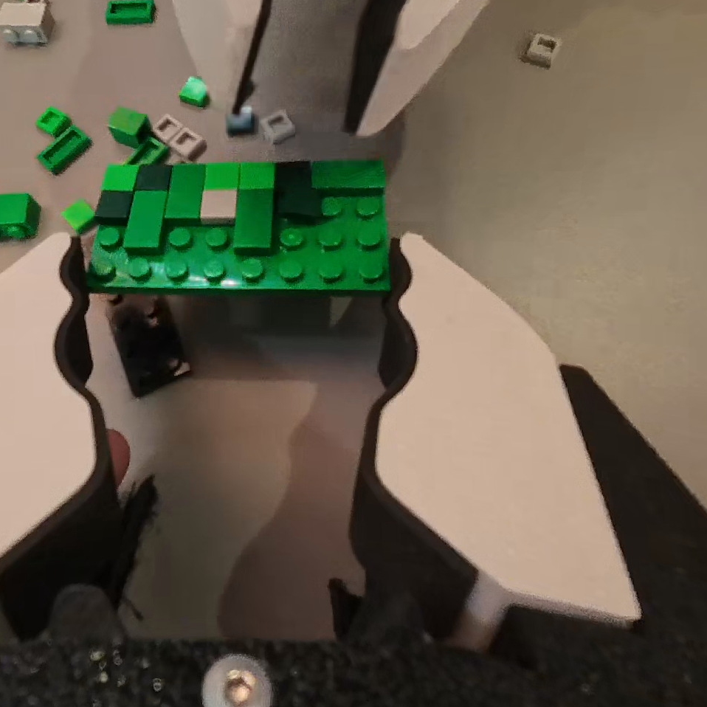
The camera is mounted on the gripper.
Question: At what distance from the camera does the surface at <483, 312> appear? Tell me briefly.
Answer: About 0.107 m from the camera.

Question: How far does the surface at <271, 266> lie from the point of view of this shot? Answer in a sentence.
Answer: I'd estimate 0.123 m.

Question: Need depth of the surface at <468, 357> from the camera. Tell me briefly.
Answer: Looks like 0.097 m.

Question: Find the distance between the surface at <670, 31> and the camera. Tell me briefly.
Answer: Looks like 0.186 m.

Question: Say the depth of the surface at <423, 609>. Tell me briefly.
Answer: Maybe 0.077 m.

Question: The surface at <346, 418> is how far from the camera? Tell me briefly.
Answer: About 0.151 m.

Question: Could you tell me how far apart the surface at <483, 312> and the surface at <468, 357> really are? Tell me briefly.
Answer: roughly 0.013 m

